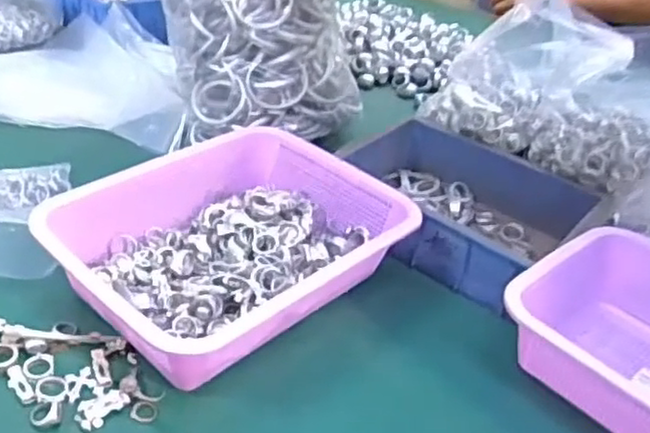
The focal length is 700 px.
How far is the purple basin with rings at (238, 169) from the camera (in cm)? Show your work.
Edges: (30, 230), (421, 213)
Actual span ~ 35.9 cm
Apparent span = sqrt((421 - 30)**2 + (230 - 213)**2) = 391 px
Depth = focal length * actual span / apparent span = 700 * 35.9 / 391 = 64.3 cm
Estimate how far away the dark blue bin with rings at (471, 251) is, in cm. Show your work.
Edges: (359, 146), (558, 244)
Actual span ~ 23.3 cm
Apparent span = sqrt((558 - 359)**2 + (244 - 146)**2) = 222 px
Depth = focal length * actual span / apparent span = 700 * 23.3 / 222 = 73.5 cm
